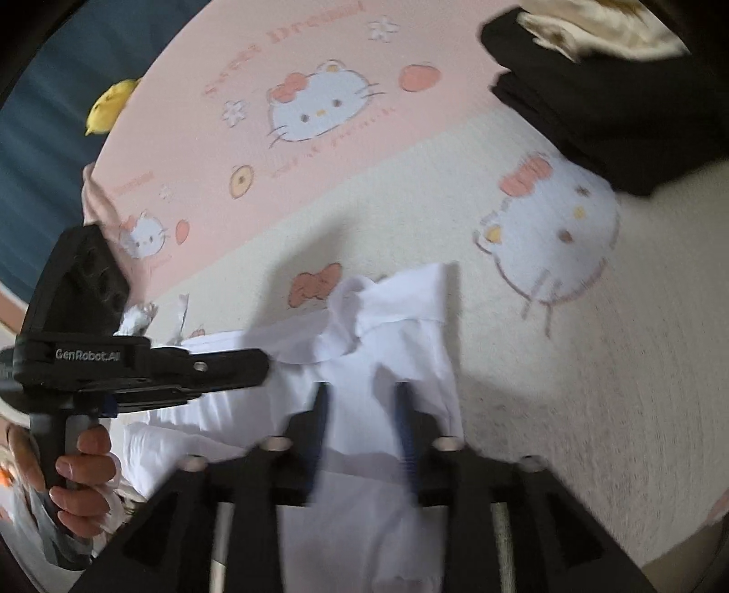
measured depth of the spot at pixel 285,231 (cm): 29.4
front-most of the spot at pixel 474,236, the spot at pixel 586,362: spot at pixel 586,362
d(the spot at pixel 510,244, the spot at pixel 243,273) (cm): 27.7
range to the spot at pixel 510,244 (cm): 15.3
